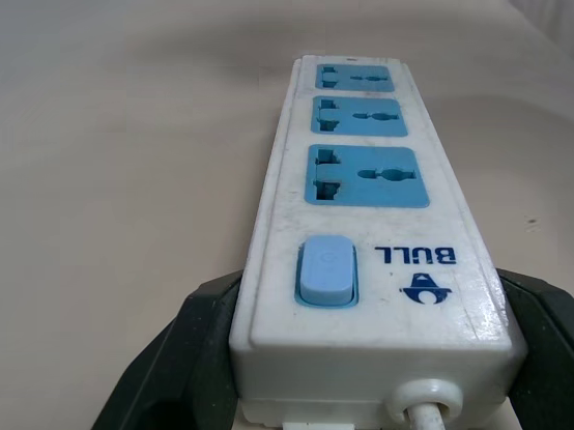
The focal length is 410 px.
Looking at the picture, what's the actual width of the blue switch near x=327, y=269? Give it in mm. 12mm
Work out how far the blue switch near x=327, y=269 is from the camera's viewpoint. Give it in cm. 8.3cm
